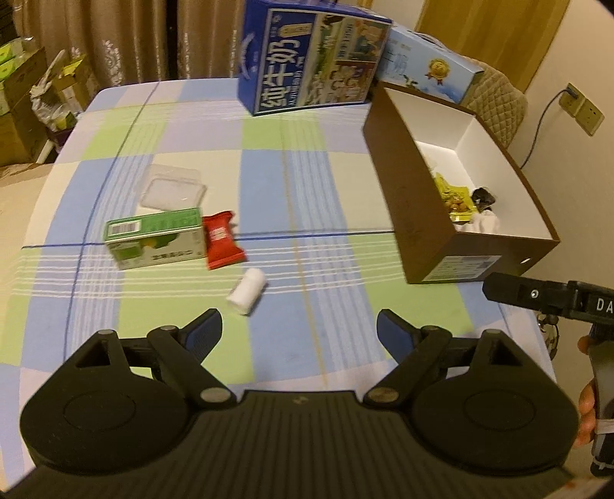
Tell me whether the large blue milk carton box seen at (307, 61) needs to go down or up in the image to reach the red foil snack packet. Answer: down
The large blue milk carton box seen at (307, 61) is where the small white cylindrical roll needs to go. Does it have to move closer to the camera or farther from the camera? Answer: farther
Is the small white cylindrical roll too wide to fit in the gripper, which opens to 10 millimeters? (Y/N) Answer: Y
